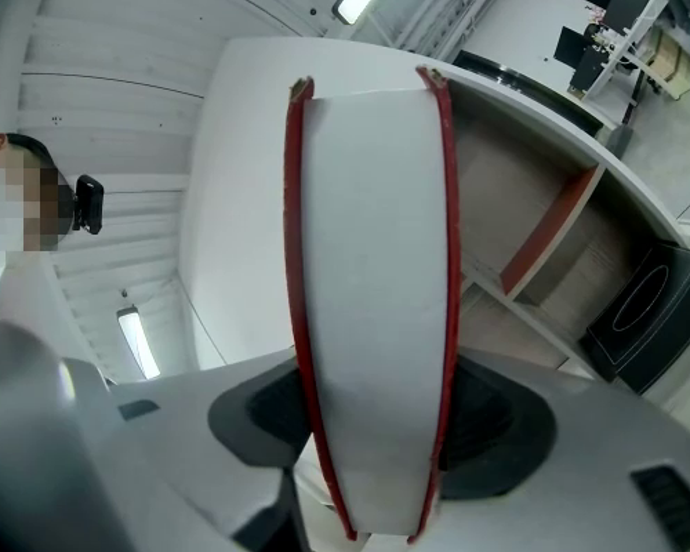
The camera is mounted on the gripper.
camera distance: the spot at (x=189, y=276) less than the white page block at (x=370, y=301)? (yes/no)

No.

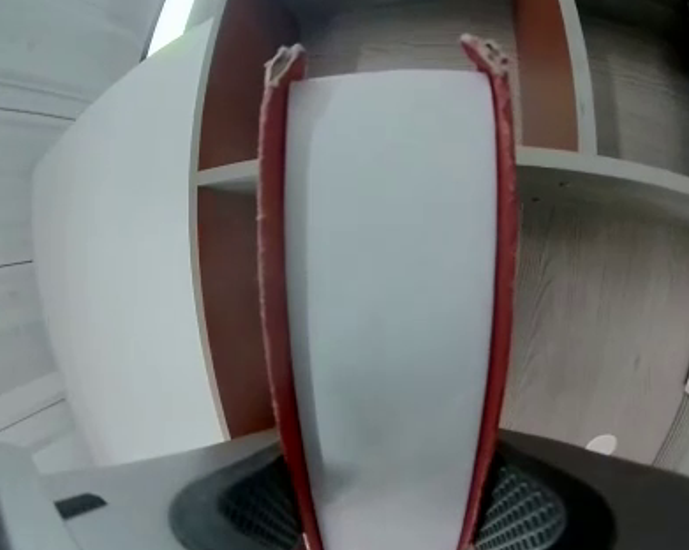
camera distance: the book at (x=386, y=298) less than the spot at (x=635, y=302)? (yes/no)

Yes.

